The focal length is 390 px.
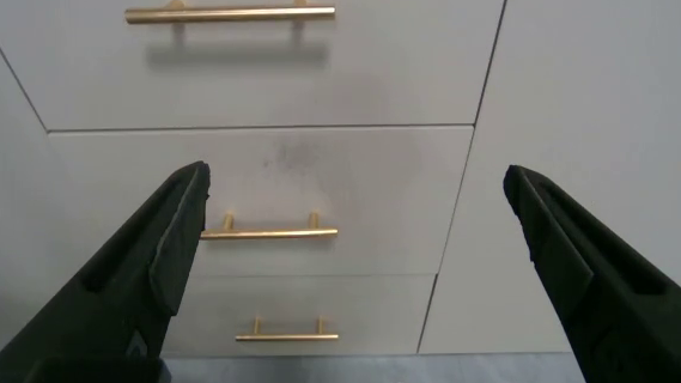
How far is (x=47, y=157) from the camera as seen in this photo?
35.9 cm

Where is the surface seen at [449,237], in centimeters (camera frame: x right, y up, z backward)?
(13.0, -5.5, -47.1)

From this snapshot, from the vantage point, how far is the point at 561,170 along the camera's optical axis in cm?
41.3

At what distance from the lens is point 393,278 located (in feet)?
1.72

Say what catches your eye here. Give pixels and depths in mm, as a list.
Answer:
- drawers (308, 175): 392 mm

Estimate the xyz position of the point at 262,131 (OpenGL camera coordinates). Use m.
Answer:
(-0.072, 0.055, -0.354)

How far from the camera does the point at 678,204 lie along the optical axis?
1.520 ft

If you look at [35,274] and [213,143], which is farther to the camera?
[35,274]

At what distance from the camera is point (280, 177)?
0.39 meters

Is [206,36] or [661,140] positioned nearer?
[206,36]

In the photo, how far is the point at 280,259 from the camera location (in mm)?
480

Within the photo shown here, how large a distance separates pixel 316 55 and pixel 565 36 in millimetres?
200

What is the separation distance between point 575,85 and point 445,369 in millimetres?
572

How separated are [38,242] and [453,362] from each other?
68.8 cm

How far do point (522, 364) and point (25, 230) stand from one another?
809 mm

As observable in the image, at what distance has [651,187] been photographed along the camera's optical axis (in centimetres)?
44.0

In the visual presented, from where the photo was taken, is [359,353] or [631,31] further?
[359,353]

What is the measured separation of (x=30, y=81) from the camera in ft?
1.01
